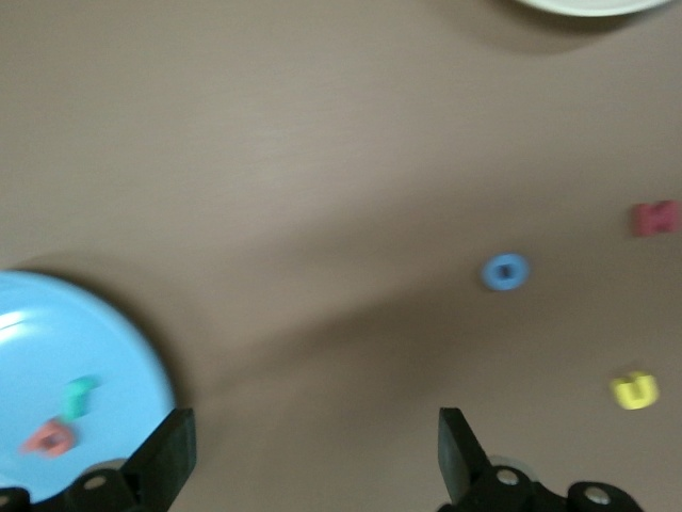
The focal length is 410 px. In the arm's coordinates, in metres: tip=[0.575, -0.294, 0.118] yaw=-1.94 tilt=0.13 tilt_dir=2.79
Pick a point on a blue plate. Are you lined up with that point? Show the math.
Blue plate: at (62, 336)
Going straight down, the gripper lands at: (328, 311)
Error right in the image ≈ -0.182 m
Error up in the image ≈ -0.011 m
Image right, in the arm's axes = (cos(yaw), sin(yaw)) = (cos(-1.94), sin(-1.94)) = (-0.361, -0.933)
Image up, in the arm's axes = (-sin(yaw), cos(yaw)) = (0.933, -0.361)
Move = error right × image right + error up × image up = -0.182 × (-0.361, -0.933) + (-0.011) × (0.933, -0.361) = (0.055, 0.174) m
Goal = tip + move = (0.575, -0.294) + (0.055, 0.174) = (0.630, -0.120) m
Distance to move = √(0.055² + 0.174²) = 0.182 m
Lined up (within 0.02 m)? 0.182 ≥ 0.02, so no
